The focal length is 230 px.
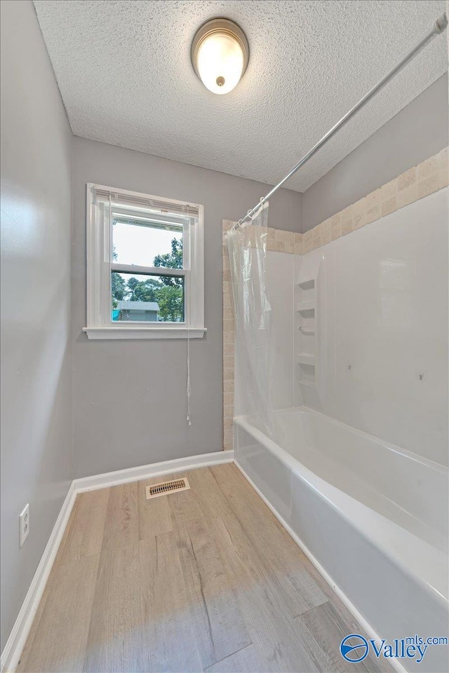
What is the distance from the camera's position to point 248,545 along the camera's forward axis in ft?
3.82

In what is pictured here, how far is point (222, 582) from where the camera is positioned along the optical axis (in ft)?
3.29

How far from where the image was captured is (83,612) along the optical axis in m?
0.89

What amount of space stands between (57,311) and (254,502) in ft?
5.27

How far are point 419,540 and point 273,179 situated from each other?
7.92 ft

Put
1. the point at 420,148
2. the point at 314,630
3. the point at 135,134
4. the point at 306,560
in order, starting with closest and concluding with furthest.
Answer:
the point at 314,630, the point at 306,560, the point at 420,148, the point at 135,134

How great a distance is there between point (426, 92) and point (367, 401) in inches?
70.7

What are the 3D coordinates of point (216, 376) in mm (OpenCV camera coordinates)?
(-66, 331, 1923)

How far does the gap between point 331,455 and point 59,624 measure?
169cm

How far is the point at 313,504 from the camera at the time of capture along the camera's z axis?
107 centimetres

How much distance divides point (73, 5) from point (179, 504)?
2.47 meters

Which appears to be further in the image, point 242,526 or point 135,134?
point 135,134

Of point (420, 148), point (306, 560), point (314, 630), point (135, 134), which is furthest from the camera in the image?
point (135, 134)

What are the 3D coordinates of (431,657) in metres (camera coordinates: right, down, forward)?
(0.58, 0.91, 0.66)

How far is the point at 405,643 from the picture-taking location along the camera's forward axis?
2.38ft

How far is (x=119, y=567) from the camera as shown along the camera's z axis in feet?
3.49

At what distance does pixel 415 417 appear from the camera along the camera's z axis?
1.30m

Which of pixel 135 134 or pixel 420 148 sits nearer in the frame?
pixel 420 148

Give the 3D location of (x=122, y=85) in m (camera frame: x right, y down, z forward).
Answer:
(-0.55, -1.35, 1.27)

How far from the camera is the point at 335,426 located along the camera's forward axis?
1776 mm

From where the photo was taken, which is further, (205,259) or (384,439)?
(205,259)

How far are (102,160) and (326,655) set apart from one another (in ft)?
8.87

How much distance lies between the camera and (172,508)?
1.41 m
